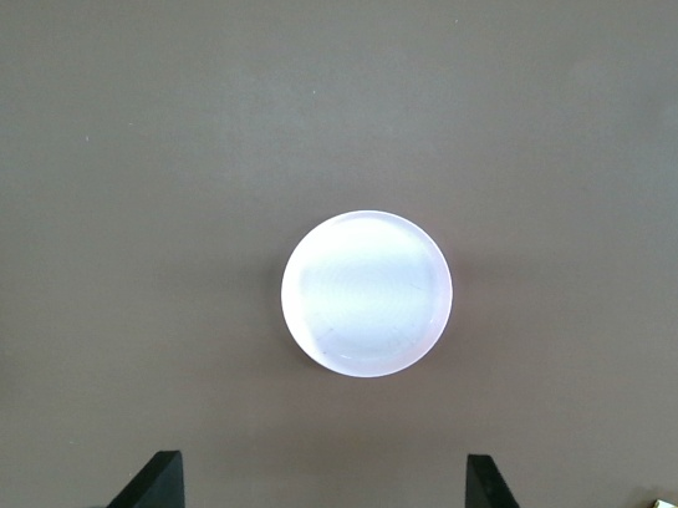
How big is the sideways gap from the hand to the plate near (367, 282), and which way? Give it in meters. right by 0.021 m
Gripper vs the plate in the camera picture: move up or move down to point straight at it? up
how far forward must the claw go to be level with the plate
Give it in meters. 0.376 m
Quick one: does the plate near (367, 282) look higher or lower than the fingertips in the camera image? higher
